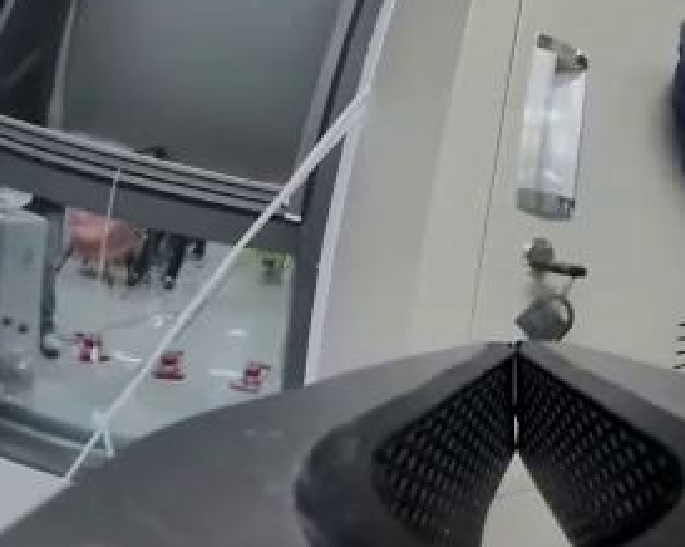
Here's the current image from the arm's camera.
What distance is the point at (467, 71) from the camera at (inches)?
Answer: 6.6
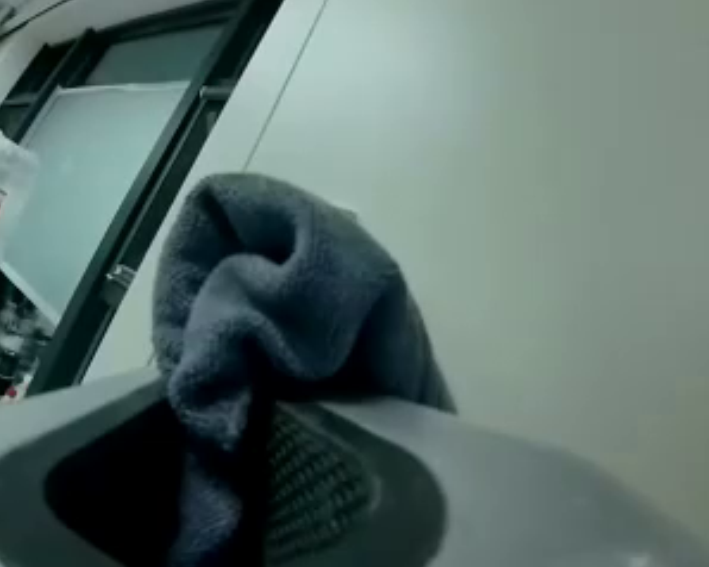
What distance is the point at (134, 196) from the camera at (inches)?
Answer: 42.8
